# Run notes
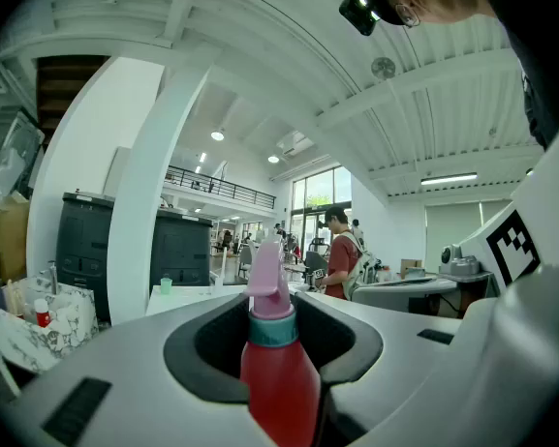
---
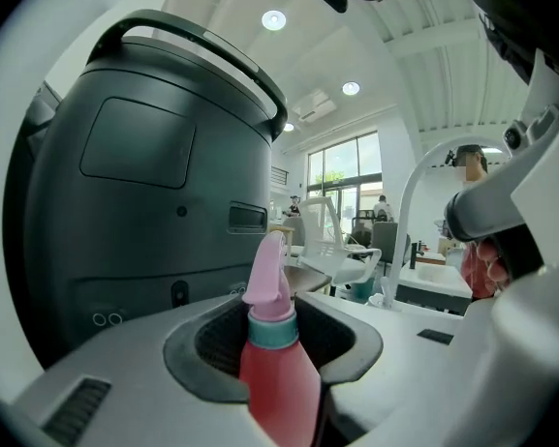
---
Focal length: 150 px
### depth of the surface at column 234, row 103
approximately 0.25 m

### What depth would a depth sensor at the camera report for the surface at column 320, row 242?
approximately 1.06 m

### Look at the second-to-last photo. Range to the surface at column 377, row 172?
approximately 2.82 m

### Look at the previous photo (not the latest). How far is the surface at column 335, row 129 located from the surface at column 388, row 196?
approximately 3.41 m

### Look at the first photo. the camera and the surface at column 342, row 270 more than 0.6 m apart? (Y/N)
Y

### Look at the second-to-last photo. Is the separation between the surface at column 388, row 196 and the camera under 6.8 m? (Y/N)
Y

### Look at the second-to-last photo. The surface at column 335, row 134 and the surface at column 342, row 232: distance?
approximately 1.67 m

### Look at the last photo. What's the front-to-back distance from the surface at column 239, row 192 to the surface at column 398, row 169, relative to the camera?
approximately 3.33 m

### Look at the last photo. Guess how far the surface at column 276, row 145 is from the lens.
approximately 6.44 m

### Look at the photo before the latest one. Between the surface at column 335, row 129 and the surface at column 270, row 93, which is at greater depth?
the surface at column 335, row 129

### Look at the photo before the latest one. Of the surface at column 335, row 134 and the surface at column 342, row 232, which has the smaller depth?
the surface at column 342, row 232

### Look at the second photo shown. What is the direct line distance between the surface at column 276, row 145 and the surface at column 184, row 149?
approximately 7.20 m

